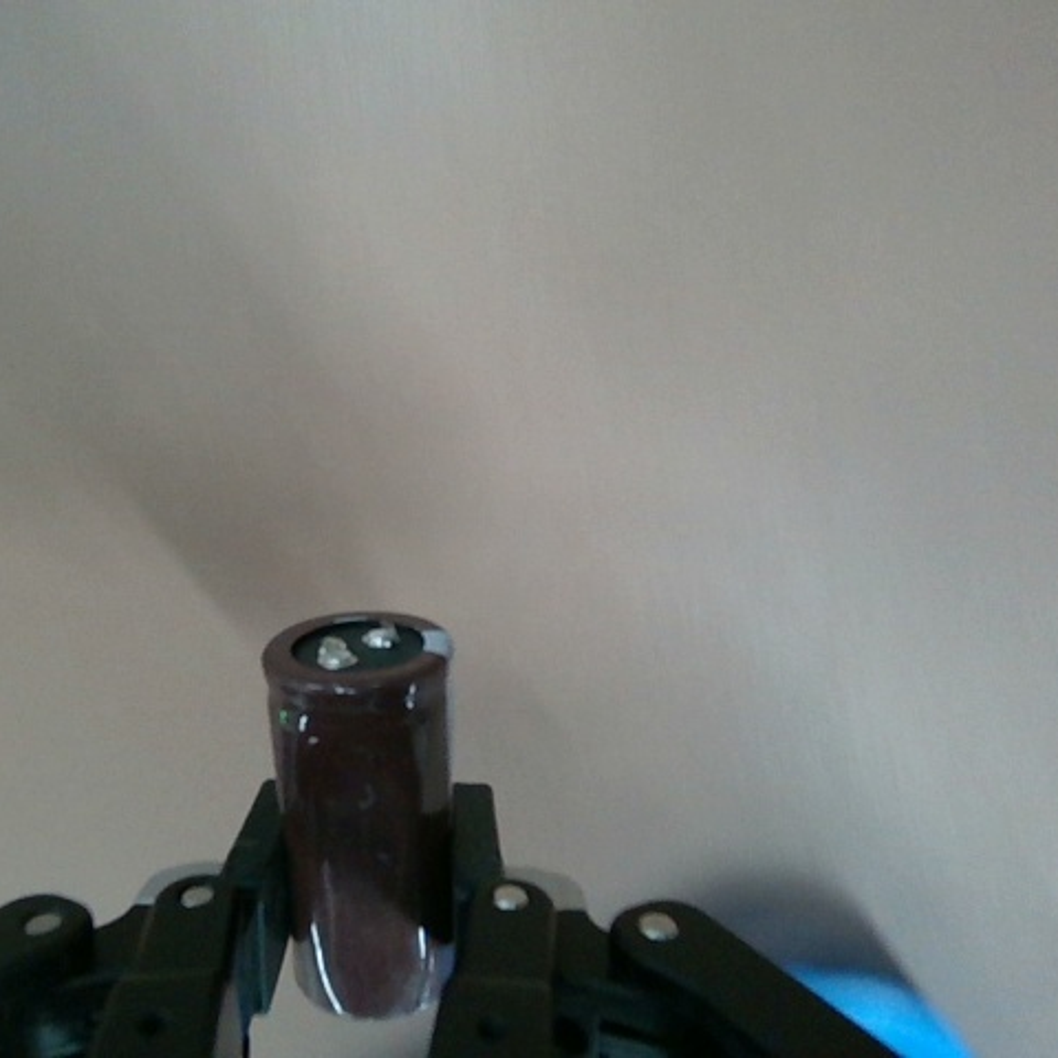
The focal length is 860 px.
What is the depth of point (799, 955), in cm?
24.5
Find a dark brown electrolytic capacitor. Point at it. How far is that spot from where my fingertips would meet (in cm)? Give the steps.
Where the fingertips would meet: pixel (374, 861), depth: about 16.4 cm
Dark brown electrolytic capacitor: pixel (362, 796), depth: about 12.1 cm
Ahead = object depth - fingertip depth = 12.1 - 16.4 = -4.3 cm
Right of the fingertips: about 0.1 cm
Down from the fingertips: about -2.6 cm
Straight-line distance = sqrt(ahead^2 + right^2 + down^2) = sqrt((-4.3)^2 + 0.1^2 + (-2.6)^2) = 5.0 cm
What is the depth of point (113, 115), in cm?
19.7
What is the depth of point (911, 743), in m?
0.225
